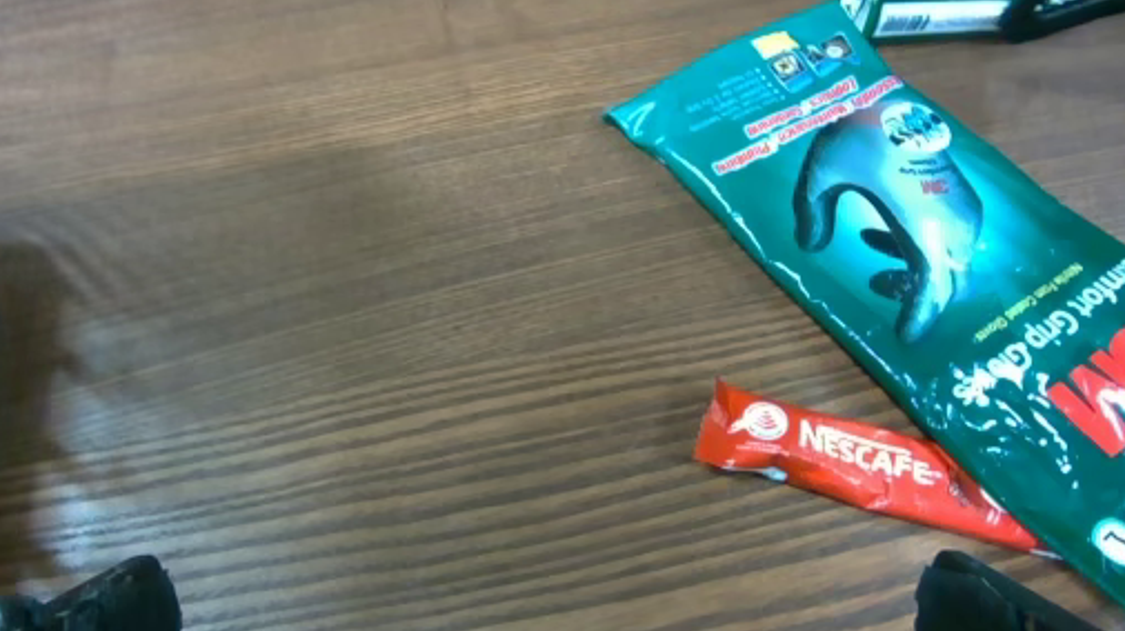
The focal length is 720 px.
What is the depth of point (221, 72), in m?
0.34
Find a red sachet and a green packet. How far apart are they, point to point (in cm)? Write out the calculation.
Red sachet: at (832, 456), depth ≈ 24.4 cm
Green packet: at (1061, 361), depth ≈ 26.3 cm
Gap in the image plane ≈ 9.8 cm
Depth gap = 26.3 − 24.4 = 1.9 cm
Straight-line distance = √(gap in the image plane² + depth gap²) = √(9.8² + 1.9²) = 10.0 cm
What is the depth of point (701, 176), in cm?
30.8
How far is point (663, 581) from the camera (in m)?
0.23
